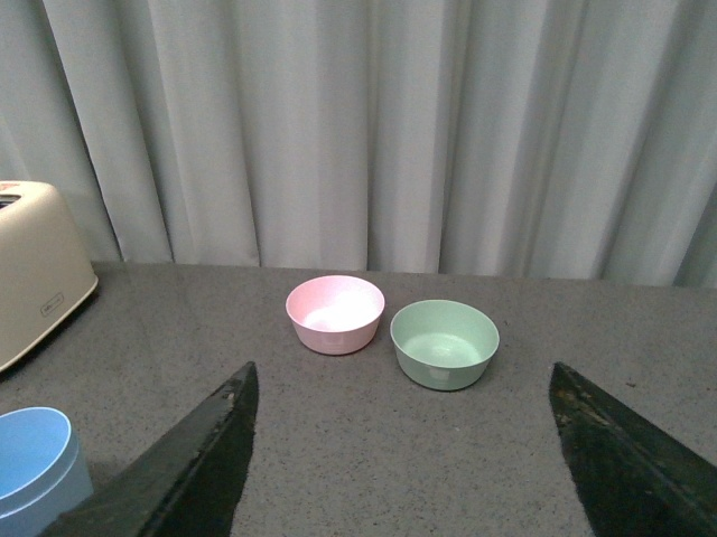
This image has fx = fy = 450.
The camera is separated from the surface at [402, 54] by 21.8 inches.
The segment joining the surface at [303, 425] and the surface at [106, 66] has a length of 19.6 inches.
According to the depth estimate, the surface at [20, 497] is 11.0 inches from the camera.
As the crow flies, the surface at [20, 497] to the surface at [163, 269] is 18.3 inches.
